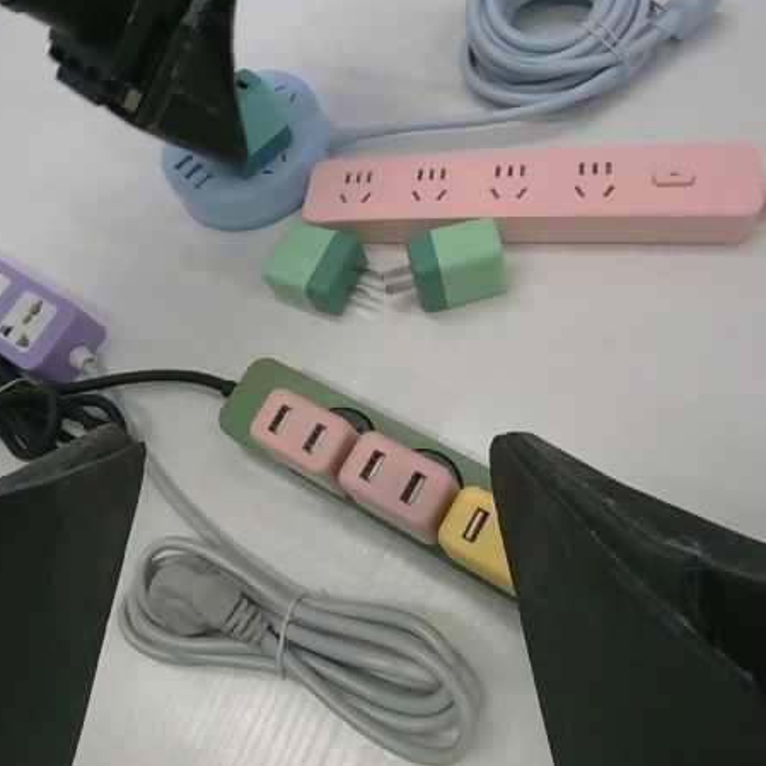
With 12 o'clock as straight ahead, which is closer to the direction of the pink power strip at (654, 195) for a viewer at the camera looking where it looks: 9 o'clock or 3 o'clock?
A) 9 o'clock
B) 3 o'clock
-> B
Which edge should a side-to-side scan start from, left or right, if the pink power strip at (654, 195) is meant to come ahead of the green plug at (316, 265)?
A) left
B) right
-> B
